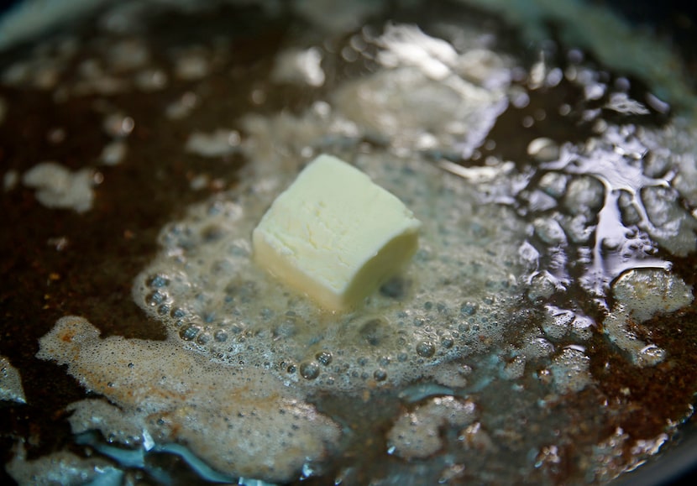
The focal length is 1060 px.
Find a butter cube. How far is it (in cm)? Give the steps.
Pixel: (334, 234)
Edges: (252, 237), (416, 232)
Size in pixels = sqrt((416 - 252)^2 + (237 - 232)^2) = 164 px
Physical size: about 3.1 cm
Depth = focal length * physical size / size in pixels = 1060 * 3.1 / 164 = 20.0 cm
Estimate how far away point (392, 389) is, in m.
0.19
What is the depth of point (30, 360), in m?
0.20
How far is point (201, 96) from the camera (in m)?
0.24
